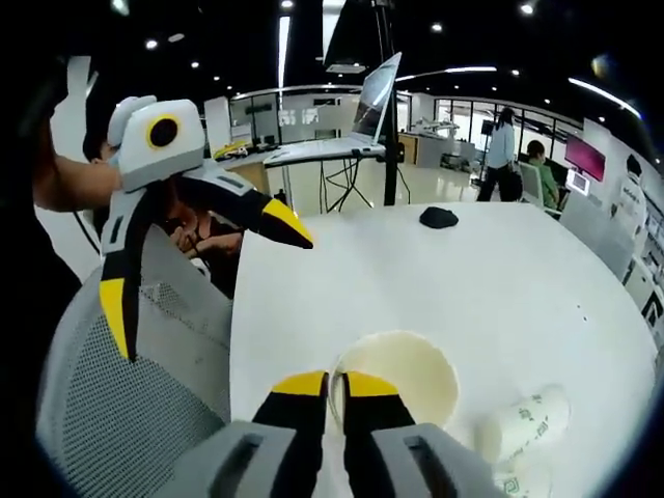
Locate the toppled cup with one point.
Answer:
(524,420)

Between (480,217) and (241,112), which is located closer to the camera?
(480,217)

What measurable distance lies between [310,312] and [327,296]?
0.121 ft

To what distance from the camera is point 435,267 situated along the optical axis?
34.3 centimetres

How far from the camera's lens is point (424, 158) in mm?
4071

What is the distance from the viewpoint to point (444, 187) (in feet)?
10.417

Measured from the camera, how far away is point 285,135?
491.9 centimetres

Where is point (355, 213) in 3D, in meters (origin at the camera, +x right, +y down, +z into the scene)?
(0.053, -0.135, 0.517)

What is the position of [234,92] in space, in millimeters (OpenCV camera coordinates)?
(-2695, -4811, 4052)

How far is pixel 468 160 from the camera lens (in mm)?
4046

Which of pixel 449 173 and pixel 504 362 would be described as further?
pixel 449 173

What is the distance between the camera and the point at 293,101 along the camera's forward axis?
4.399 meters

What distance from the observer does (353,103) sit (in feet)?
14.784

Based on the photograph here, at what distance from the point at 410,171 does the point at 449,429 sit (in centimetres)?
449.1

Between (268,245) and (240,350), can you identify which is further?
(268,245)

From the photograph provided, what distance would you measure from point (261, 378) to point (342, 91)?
256.25 inches

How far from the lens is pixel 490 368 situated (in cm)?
19.0

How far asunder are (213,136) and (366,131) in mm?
6217
